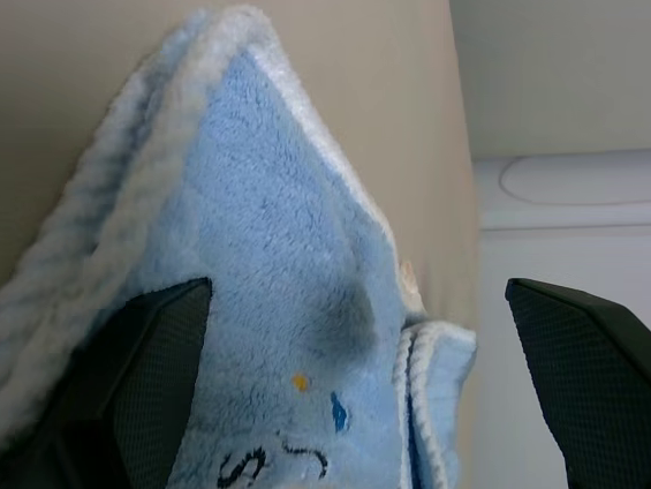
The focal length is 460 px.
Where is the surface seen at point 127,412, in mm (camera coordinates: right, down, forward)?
(-27, 23, 60)

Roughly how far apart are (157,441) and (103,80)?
6.1 centimetres

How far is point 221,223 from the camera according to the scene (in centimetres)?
9.8

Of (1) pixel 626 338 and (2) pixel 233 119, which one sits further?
(2) pixel 233 119

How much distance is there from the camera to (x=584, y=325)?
0.244 feet

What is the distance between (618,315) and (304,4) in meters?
0.134

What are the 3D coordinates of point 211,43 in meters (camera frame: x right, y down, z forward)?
(-0.023, -0.040, 0.091)

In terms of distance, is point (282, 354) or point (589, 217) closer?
point (282, 354)

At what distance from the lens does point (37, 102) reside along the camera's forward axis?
68mm

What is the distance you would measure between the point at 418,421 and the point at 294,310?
5.24 inches

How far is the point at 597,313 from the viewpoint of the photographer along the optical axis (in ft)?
0.243

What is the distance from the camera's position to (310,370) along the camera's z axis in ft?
0.402

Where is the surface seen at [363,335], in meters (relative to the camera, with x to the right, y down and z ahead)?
(0.012, 0.028, 0.140)

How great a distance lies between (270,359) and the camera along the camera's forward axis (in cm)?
10.9

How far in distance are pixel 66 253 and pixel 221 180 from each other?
36 millimetres

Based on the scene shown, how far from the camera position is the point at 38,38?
2.68 inches

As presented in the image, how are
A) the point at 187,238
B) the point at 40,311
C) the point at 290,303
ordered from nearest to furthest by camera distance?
the point at 40,311 < the point at 187,238 < the point at 290,303

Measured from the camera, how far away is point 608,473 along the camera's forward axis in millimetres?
68

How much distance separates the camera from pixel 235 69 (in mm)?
97

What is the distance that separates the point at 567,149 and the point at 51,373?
984 millimetres

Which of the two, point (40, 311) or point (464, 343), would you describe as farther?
point (464, 343)

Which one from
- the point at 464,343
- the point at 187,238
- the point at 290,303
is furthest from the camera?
the point at 464,343

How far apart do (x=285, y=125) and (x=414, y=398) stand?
0.159 m
